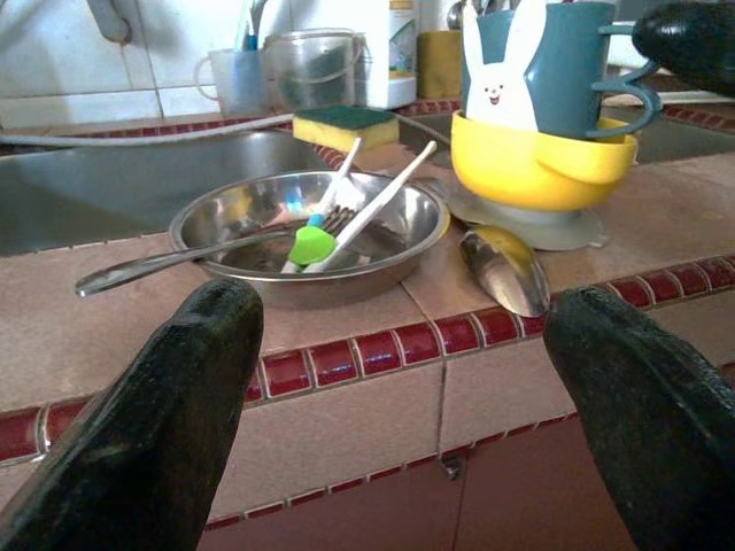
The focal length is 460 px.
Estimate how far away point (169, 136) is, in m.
0.549
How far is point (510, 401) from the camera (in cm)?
23.5
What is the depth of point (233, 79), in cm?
58.1
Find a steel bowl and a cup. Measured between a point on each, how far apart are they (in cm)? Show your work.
Steel bowl: pixel (238, 209), depth ~ 28.2 cm
Cup: pixel (241, 77), depth ~ 58.1 cm
Gap across the image ~ 22.4 cm
Depth gap = 58.1 - 28.2 = 29.9 cm
Distance = sqrt(gap across the image**2 + depth gap**2) = sqrt(22.4**2 + 29.9**2) = 37.4 cm
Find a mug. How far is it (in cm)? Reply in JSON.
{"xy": [565, 74], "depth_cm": 23.4}
